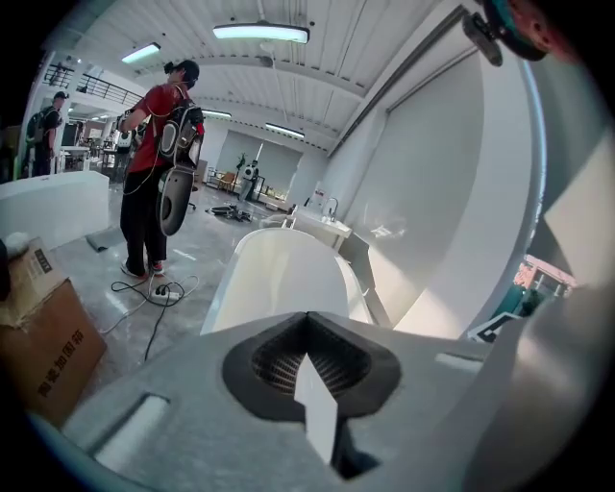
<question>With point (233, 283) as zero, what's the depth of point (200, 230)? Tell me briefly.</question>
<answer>Around 1.31 m deeper.</answer>
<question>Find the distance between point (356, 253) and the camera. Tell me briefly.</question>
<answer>Approximately 1.30 m.</answer>
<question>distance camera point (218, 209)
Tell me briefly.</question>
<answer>Approximately 2.63 m.</answer>
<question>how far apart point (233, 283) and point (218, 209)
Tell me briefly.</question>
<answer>Close to 2.73 m.</answer>
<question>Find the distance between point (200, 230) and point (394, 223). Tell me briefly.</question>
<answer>2.34 m</answer>
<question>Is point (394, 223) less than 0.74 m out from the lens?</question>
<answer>no</answer>
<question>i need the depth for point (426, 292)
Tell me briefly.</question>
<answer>Around 0.41 m.</answer>
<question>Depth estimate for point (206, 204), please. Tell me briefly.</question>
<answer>Somewhere near 2.92 m.</answer>
